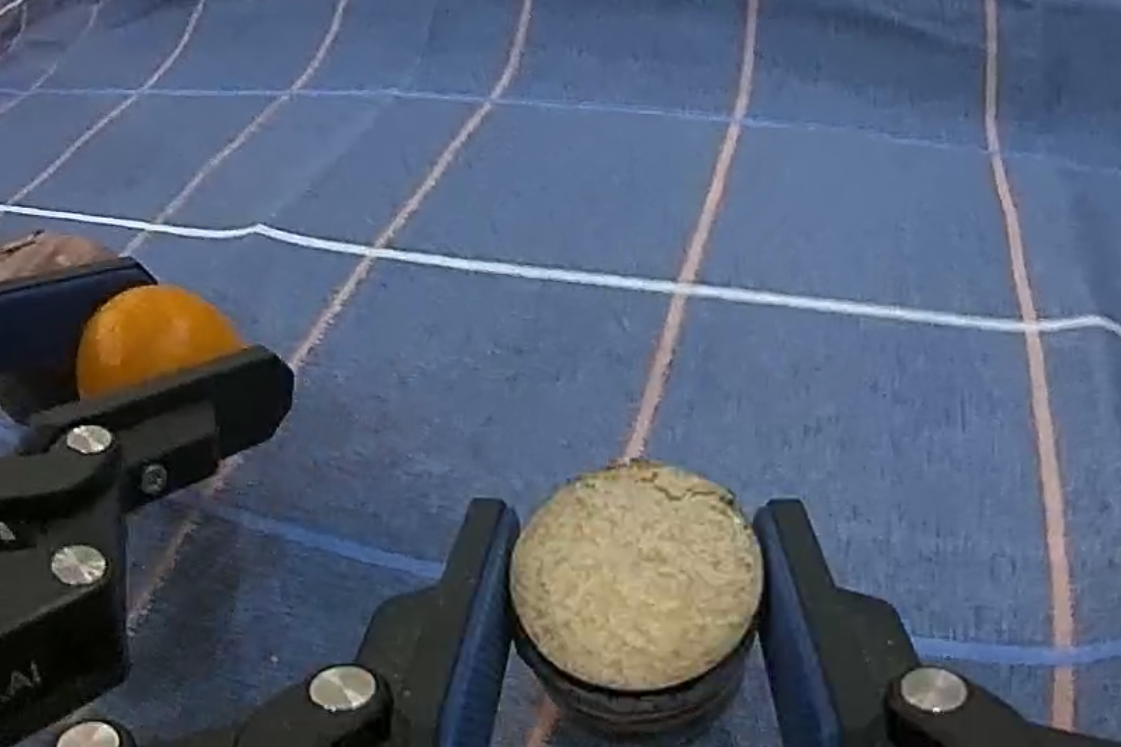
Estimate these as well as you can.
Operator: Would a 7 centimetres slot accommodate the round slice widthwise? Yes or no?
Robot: yes
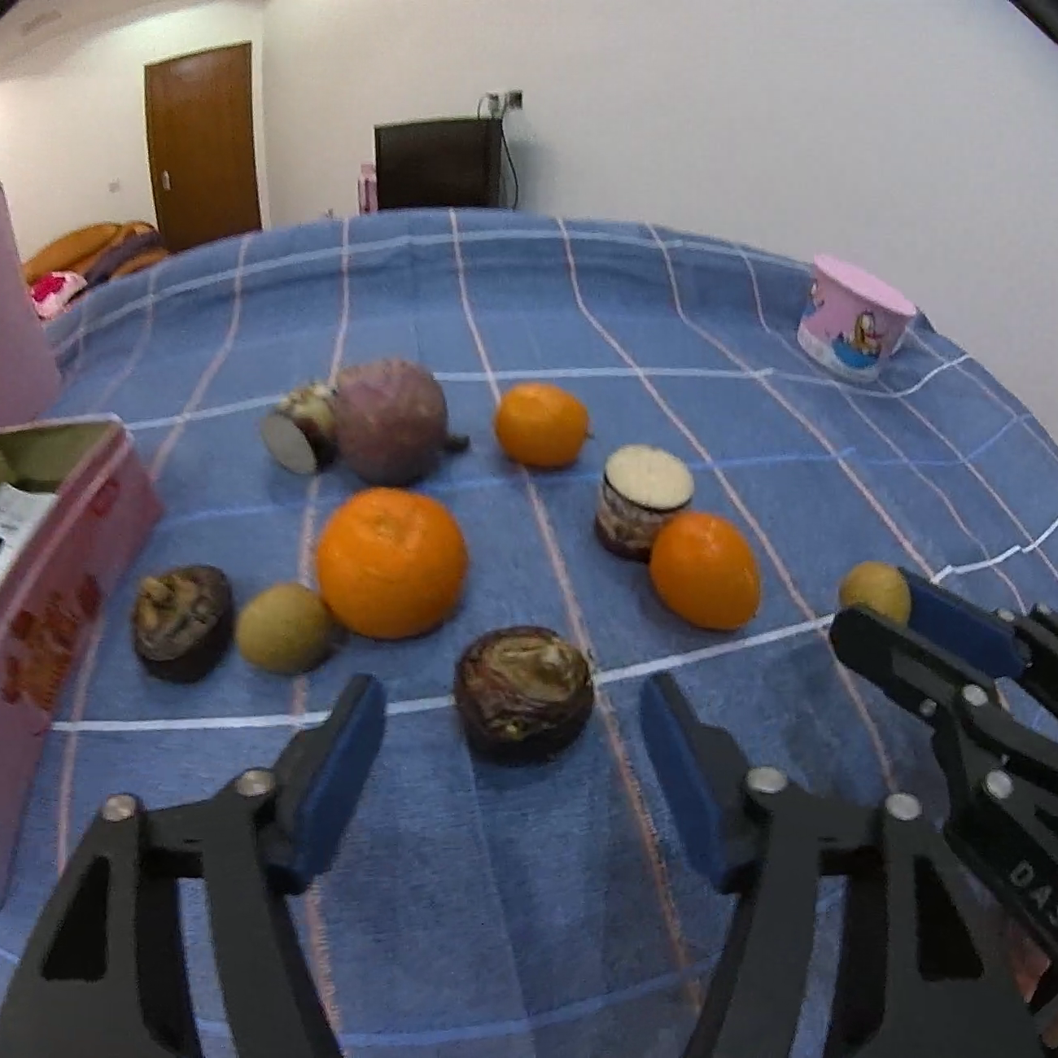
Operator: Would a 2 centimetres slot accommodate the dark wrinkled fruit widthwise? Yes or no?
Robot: no
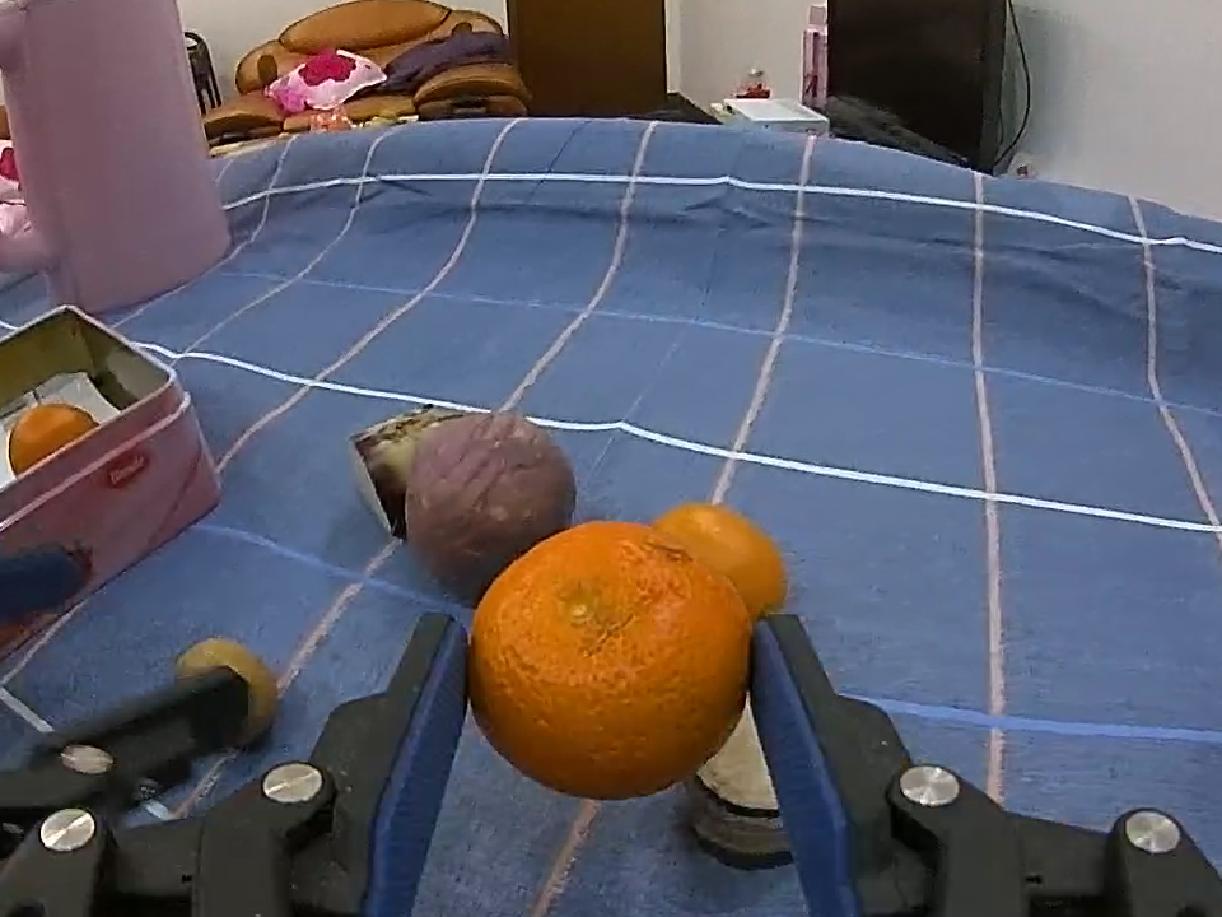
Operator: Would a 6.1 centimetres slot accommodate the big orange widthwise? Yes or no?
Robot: yes
